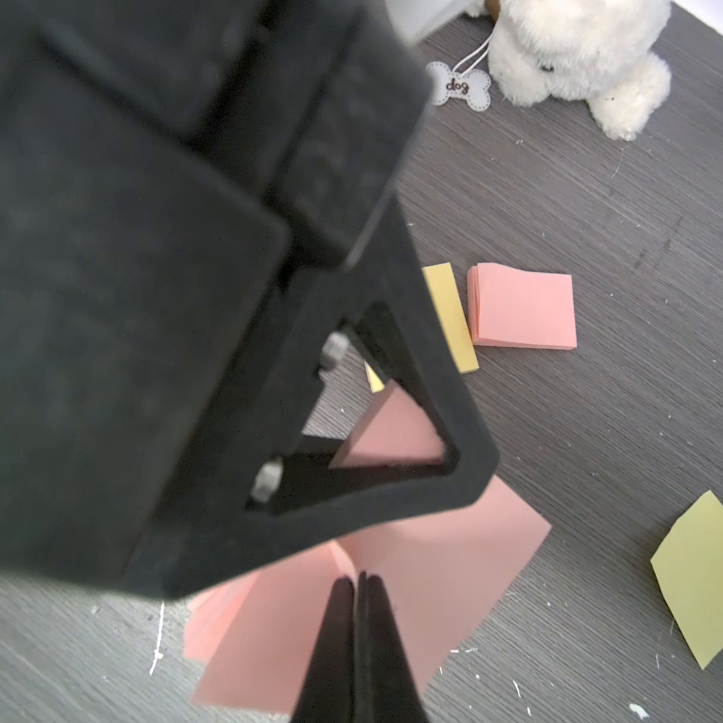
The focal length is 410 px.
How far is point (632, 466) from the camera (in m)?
0.280
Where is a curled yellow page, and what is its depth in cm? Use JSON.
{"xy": [716, 581], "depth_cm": 26.4}
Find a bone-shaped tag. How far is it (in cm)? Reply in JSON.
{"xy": [466, 86], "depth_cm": 32.4}
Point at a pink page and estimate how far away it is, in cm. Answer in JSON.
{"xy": [519, 302], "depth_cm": 28.1}
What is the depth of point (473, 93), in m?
0.324
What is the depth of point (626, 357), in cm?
29.6
